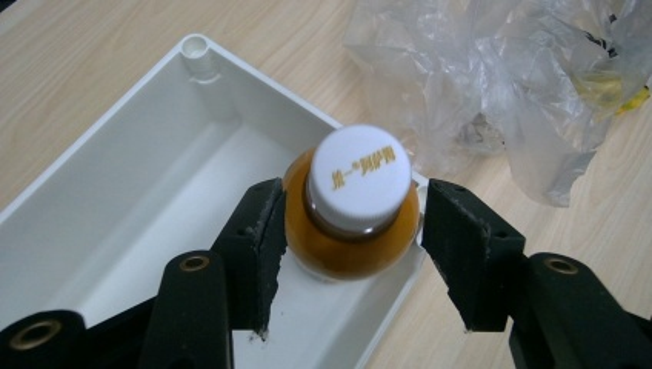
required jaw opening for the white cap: 0.028 m.
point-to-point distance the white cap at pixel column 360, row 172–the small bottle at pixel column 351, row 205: 0.010 m.
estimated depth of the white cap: 0.096 m.
